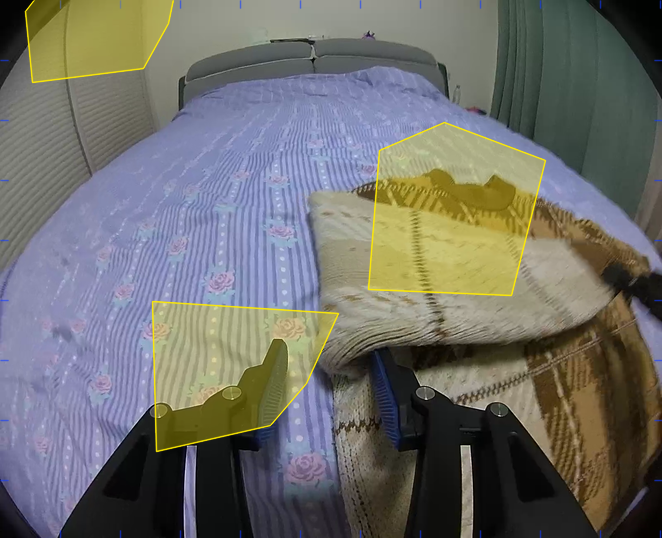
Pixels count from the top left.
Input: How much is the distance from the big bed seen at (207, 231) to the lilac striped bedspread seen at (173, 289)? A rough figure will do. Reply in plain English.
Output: As the crow flies, the big bed seen at (207, 231) to the lilac striped bedspread seen at (173, 289) is 0.07 m.
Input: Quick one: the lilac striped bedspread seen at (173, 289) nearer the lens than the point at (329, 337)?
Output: No.
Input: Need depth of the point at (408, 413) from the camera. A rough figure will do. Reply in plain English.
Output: The distance from the camera to the point at (408, 413) comes out to 0.07 m.
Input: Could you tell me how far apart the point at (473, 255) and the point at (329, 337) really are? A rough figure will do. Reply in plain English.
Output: The estimated distance from the point at (329, 337) to the point at (473, 255) is 0.13 m.
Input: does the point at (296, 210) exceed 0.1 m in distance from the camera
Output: Yes.
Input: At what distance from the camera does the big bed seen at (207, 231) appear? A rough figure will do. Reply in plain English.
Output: In camera coordinates, the big bed seen at (207, 231) has a depth of 0.21 m.
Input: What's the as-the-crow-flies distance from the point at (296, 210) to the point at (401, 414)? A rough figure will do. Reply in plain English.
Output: The point at (296, 210) and the point at (401, 414) are 0.20 m apart.
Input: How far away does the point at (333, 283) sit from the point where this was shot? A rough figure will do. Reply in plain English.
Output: In camera coordinates, the point at (333, 283) has a depth of 0.15 m.
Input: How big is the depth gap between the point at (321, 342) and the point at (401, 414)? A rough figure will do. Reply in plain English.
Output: The extra depth of the point at (321, 342) over the point at (401, 414) is 0.06 m.
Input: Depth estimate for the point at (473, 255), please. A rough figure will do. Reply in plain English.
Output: The estimated depth of the point at (473, 255) from the camera is 0.17 m.
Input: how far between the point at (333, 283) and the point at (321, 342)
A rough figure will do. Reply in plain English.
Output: The point at (333, 283) and the point at (321, 342) are 0.04 m apart.
